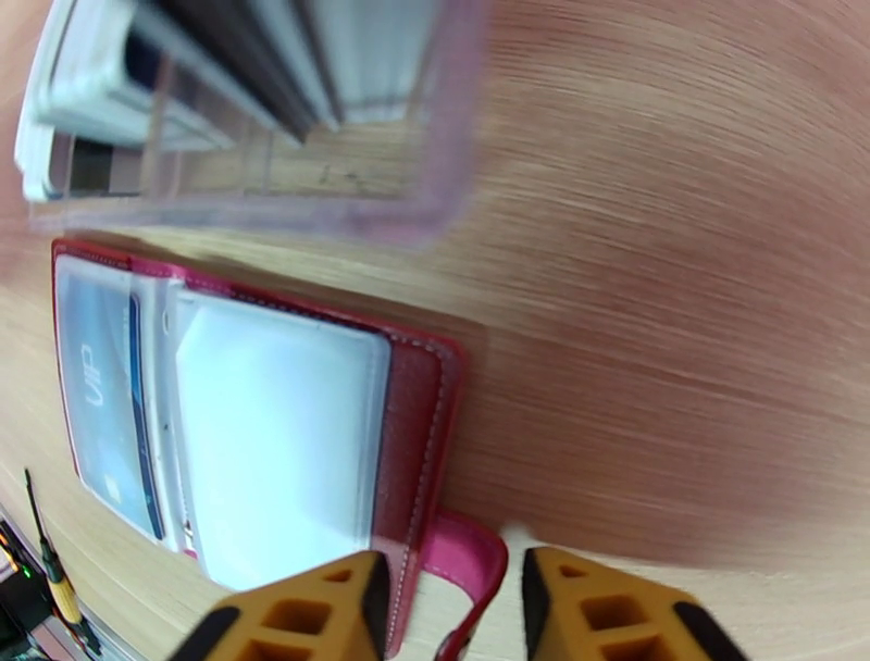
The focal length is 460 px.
A box must be placed so both the red wallet and the blue VIP credit card seen at [98, 313] are to its left in the image. Which one should it sit just beside, the red wallet or the blue VIP credit card seen at [98, 313]? the red wallet
Keeping the blue VIP credit card seen at [98, 313] visible while masking the red wallet, from which side of the image should a card slide in: left or right? right
